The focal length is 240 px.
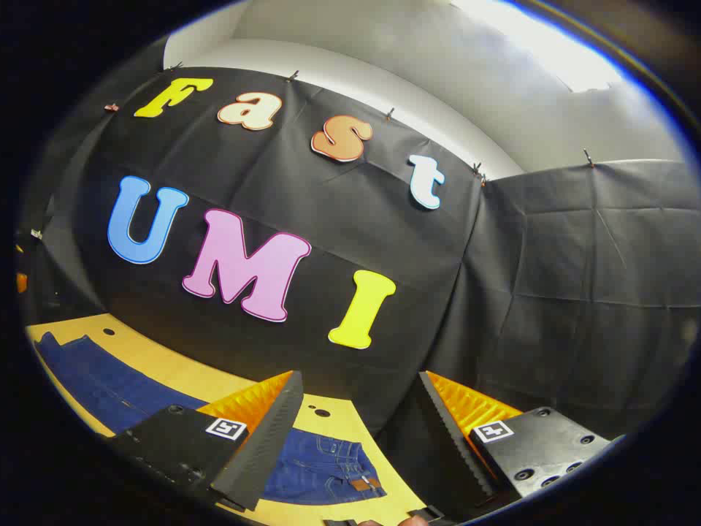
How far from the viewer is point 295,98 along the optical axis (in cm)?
81.2

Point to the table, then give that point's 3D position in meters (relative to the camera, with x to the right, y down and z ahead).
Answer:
(182, 372), at (-0.565, 0.408, 0.547)

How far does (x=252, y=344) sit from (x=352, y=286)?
41.0 centimetres

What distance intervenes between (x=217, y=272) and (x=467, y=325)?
3.088ft

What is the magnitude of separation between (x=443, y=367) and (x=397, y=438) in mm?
425

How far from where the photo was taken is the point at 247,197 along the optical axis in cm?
71.2

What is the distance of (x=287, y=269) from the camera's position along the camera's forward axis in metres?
0.725

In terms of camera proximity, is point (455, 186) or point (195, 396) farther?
point (455, 186)

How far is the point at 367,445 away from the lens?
0.477 metres

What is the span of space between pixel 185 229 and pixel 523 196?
134.6cm

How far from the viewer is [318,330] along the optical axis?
29.42 inches

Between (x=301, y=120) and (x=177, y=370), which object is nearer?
(x=177, y=370)

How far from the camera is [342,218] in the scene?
0.800m

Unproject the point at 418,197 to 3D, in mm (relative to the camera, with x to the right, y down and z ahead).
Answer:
(271, -301, 886)

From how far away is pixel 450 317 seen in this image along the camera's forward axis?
85.6cm

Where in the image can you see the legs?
(95,376)

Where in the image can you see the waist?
(363, 469)

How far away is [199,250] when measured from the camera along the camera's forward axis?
0.641 meters

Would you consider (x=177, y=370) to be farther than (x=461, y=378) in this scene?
No

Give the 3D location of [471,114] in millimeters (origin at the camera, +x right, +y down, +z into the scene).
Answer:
(1044, -1504, 1458)
